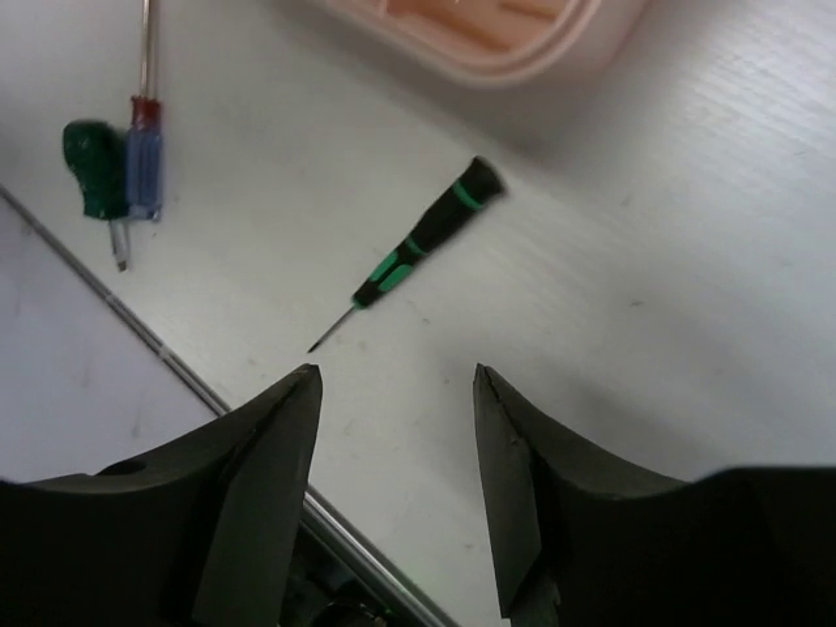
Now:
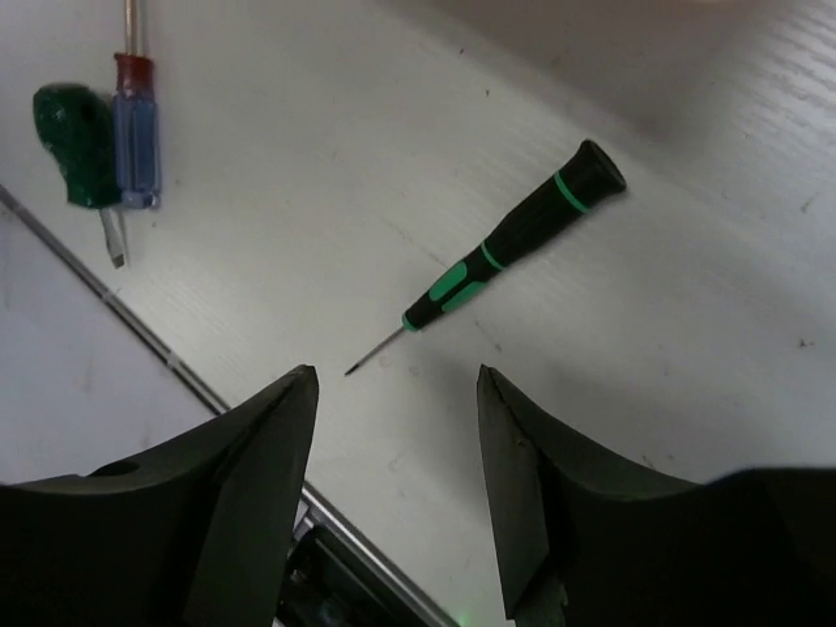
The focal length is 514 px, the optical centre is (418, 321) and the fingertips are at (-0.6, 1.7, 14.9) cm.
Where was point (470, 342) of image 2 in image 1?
[405, 317]
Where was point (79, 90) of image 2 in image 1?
[100, 125]
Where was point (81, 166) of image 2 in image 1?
[98, 185]
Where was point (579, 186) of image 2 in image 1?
[472, 188]
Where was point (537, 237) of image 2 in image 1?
[448, 228]
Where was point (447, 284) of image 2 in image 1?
[383, 268]
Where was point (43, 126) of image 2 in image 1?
[70, 152]
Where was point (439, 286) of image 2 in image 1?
[378, 271]
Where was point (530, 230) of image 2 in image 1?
[443, 223]
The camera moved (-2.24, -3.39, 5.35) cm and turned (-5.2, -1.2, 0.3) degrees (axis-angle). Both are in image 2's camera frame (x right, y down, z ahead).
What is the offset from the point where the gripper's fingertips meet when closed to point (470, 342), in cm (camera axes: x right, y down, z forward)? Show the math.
In image 1: (405, 317)
Lens distortion: small
With the camera's turn undone = (405, 317) rotated by (5.2, 1.2, -0.3) degrees = (416, 270)
Disparity in y = 270 - 342 = -72 px
Pixels from centre = 270 - 321 = -51 px
Depth = (focal length * move down - pixels from centre * move ahead) / disparity = (514 * (-3.39) - (-51) * 5.35) / (-72) = (-1742.46 - (-272.85)) / (-72) = -1469.61 / (-72) = 20.4 cm
Right of the camera = (x - centre x) * depth / focal length = (470 - 418) * 20.4 / 514 = 2.1 cm
Down from the camera = (y - centre y) * depth / focal length = (342 - 321) * 20.4 / 514 = 0.8 cm
Offset = (right, down, depth) - fingertips = (2.1, 0.8, 20.4) - (-0.6, 1.7, 14.9) = (2.7, -0.9, 5.5) cm
Would the fingertips close on that exact spot? no
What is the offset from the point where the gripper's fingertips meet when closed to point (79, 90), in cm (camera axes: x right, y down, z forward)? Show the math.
In image 1: (100, 125)
Lens distortion: small
With the camera's turn undone = (100, 125) rotated by (5.2, 1.2, -0.3) degrees = (101, 74)
Disparity in x = 101 - 79 = 22 px
Pixels from centre = 101 - 418 = -317 px
Depth = (focal length * move right - pixels from centre * move ahead) / disparity = (514 * (-2.24) - (-317) * 5.35) / 22 = (-1151.36 - (-1695.95)) / 22 = 544.59 / 22 = 24.8 cm
Right of the camera ≈ -16.7 cm
Down from the camera ≈ -11.3 cm
Offset = (right, down, depth) - fingertips = (-16.7, -11.3, 24.8) - (-0.6, 1.7, 14.9) = (-16.1, -13.0, 9.9) cm
Would the fingertips close on that exact spot? no
